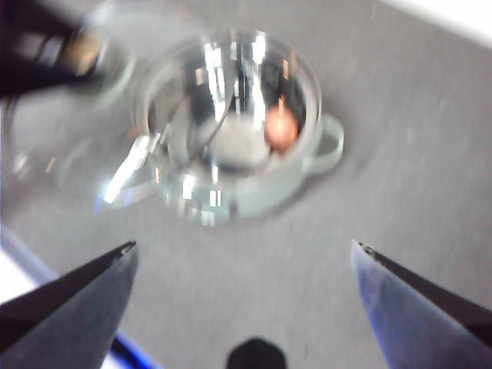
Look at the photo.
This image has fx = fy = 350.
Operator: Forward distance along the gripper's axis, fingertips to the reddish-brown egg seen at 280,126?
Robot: 14.6 in.
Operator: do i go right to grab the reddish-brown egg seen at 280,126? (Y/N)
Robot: Y.
